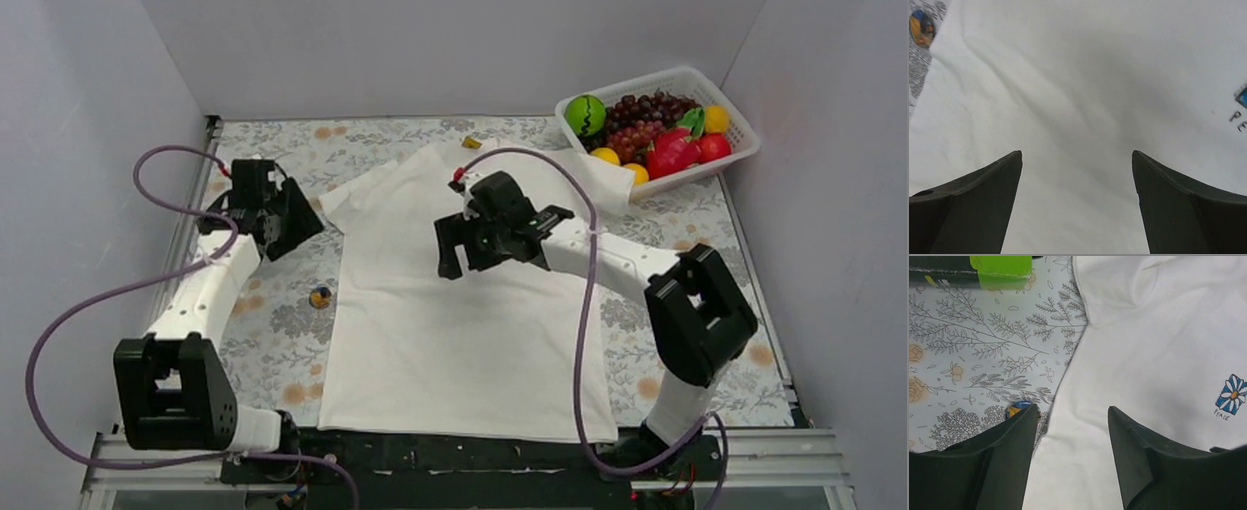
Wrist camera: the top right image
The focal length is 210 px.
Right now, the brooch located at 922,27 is 10.6 inches from the gripper tips.
